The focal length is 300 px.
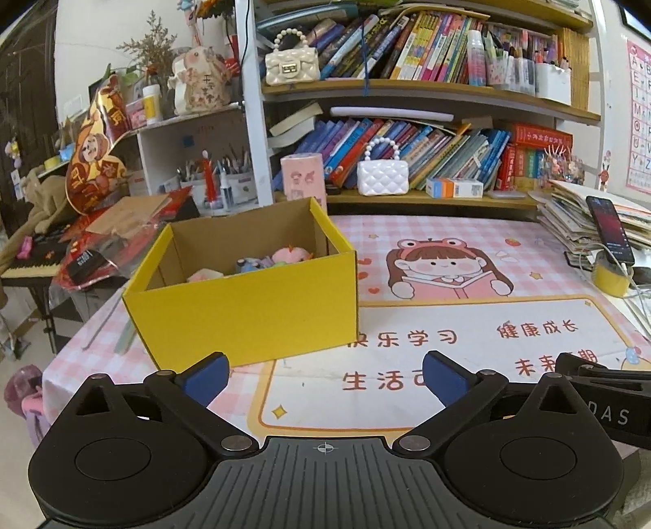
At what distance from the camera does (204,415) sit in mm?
69

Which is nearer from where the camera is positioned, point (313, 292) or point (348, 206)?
point (313, 292)

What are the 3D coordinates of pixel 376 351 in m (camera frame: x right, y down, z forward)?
(0.056, 0.081, 0.336)

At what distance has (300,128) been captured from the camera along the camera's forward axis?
680 millimetres

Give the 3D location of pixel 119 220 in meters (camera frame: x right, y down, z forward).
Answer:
(-0.555, -0.159, 0.662)

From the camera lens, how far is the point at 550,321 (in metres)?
0.343

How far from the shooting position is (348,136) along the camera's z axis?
713 mm

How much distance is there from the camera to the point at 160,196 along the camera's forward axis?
2.421 feet

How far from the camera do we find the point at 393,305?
1.342ft

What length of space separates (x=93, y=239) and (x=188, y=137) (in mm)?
546

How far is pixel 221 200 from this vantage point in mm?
833

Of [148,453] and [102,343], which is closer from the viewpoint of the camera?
[148,453]

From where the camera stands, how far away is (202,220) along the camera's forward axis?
440 mm

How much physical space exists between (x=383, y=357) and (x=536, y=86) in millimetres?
738

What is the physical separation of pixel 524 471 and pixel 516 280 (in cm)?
48.3

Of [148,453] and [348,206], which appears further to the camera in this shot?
[348,206]

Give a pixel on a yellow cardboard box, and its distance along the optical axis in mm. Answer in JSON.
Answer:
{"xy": [248, 305], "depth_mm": 287}

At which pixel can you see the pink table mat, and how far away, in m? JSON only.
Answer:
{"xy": [468, 338], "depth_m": 0.340}

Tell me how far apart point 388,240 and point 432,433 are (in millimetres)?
548
